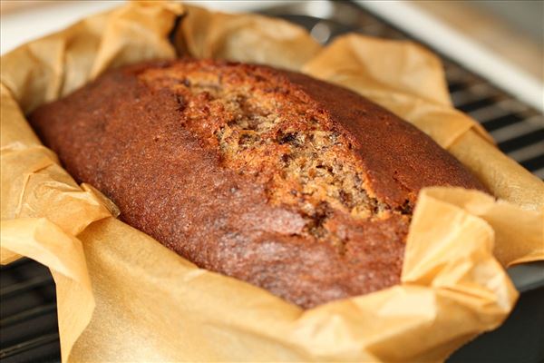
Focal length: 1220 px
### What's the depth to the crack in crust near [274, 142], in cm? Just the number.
53.9

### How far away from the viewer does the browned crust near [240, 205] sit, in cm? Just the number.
51.9

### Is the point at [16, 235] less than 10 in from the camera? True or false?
false

